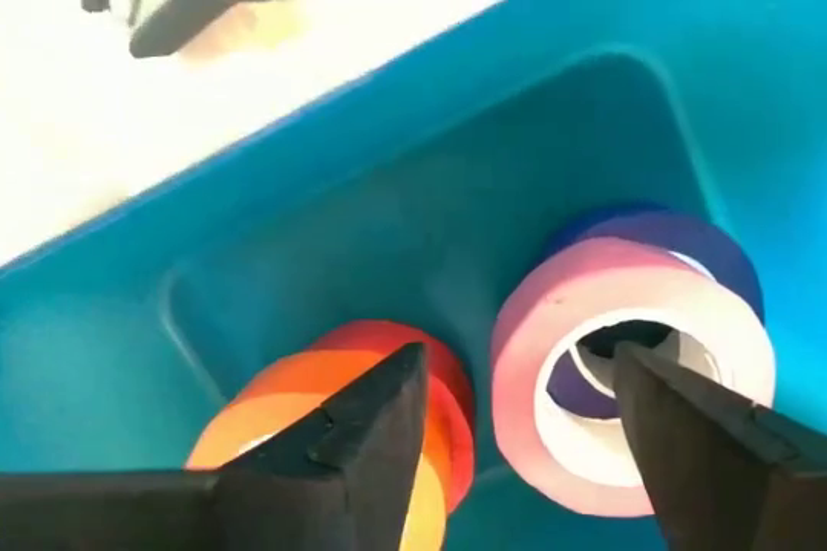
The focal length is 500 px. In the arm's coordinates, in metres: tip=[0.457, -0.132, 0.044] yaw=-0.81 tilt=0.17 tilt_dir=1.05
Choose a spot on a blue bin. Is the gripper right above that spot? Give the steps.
Blue bin: at (711, 107)
Where the gripper would land: (529, 358)
Gap right in the picture ≈ 0.045 m
Gap up in the picture ≈ 0.056 m
Picture right, in the arm's axes = (cos(yaw), sin(yaw)) = (cos(-0.81), sin(-0.81)) = (0.689, -0.724)
Picture up, in the arm's axes = (-sin(yaw), cos(yaw)) = (0.724, 0.689)
Move = gap right × picture right + gap up × picture up = 0.045 × (0.689, -0.724) + 0.056 × (0.724, 0.689) = (0.072, 0.006) m
Target = tip + move = (0.457, -0.132) + (0.072, 0.006) = (0.529, -0.126) m
Distance to move = √(0.072² + 0.006²) = 0.072 m
Lined up (within 0.02 m)? 0.072 ≥ 0.02, so no
